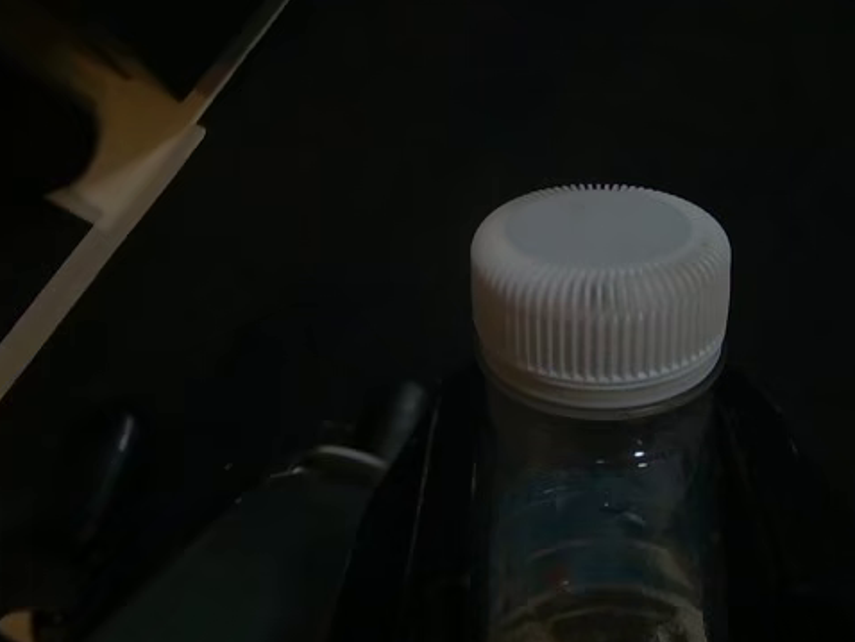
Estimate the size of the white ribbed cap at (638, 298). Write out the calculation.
Real size ~ 2.7 cm
Edges: (473, 298), (728, 298)
Size in the image = 728 - 473 = 255 px
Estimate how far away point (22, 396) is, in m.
0.530
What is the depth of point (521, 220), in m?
0.078
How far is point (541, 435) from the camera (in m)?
0.074
